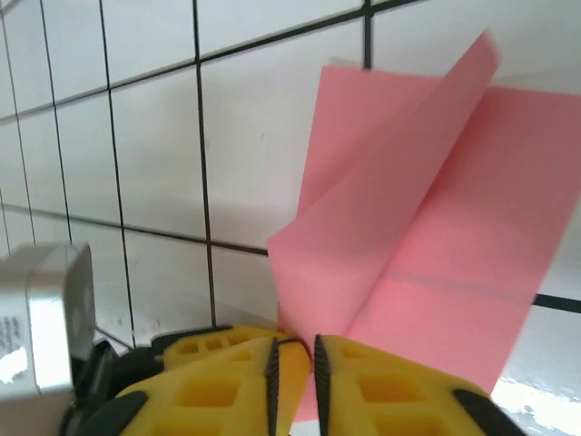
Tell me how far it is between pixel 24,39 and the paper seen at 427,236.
Just about 40.1 centimeters.
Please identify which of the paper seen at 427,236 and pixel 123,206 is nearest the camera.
I'd say the paper seen at 427,236.
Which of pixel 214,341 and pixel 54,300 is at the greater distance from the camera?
Pixel 214,341 lies farther out.
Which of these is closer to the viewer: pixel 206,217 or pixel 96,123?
Pixel 206,217 is closer.
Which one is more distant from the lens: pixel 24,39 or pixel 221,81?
pixel 24,39
